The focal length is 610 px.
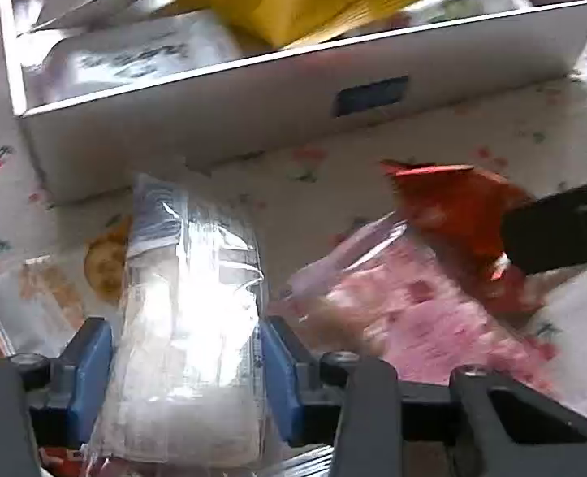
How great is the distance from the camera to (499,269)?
17.2 cm

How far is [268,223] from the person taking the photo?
211 mm

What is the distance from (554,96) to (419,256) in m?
0.140

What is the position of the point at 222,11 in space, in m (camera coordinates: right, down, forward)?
(-0.028, -0.094, 0.239)

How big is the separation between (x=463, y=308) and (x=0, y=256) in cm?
15.5

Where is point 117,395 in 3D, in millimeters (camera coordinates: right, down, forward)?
(-38, 35, 127)

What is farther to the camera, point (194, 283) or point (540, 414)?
point (194, 283)

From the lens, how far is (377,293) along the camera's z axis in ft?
0.556

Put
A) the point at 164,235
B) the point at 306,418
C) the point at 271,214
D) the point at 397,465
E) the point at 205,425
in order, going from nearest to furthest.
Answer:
1. the point at 397,465
2. the point at 306,418
3. the point at 205,425
4. the point at 164,235
5. the point at 271,214

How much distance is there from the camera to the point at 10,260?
0.643ft

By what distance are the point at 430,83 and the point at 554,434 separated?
0.569 feet

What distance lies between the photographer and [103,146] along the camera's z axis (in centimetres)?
19.1

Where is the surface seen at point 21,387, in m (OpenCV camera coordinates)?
(-0.043, 0.025, 0.088)

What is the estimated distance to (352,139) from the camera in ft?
0.762

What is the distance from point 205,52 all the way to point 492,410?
18.2cm

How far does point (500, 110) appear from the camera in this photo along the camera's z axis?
0.250m

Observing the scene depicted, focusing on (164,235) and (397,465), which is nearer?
(397,465)

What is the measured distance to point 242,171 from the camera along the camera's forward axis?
0.727 ft

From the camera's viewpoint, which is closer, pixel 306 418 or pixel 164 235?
pixel 306 418

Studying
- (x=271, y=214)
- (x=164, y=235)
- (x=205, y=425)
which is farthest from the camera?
(x=271, y=214)

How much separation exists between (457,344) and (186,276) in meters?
0.075

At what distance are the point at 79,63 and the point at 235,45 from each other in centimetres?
6.2

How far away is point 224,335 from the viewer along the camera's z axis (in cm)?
14.1
